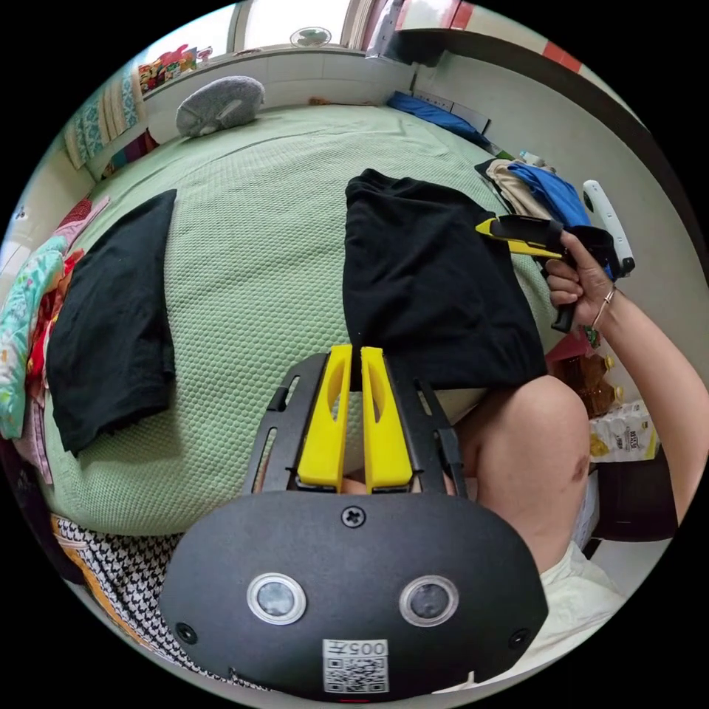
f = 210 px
What is the Euclidean distance between point (395,261) and point (233,319)? I need it in centimeters.
21.7 cm
What's the range from the camera to point (440,207)? I need it in centimeters.
27.8 cm
What's farther from the viewpoint: point (216,376) or point (328,287)?
Point (328,287)
Work out how far point (233,319) is from the camera's viewpoint. I need it in centimeters.
22.2 cm
What is the distance between the camera and point (395,261)? I need it in centimeters.
25.3 cm
How distant is point (312,178) from point (328,287)? I need it in centimeters.
28.0 cm
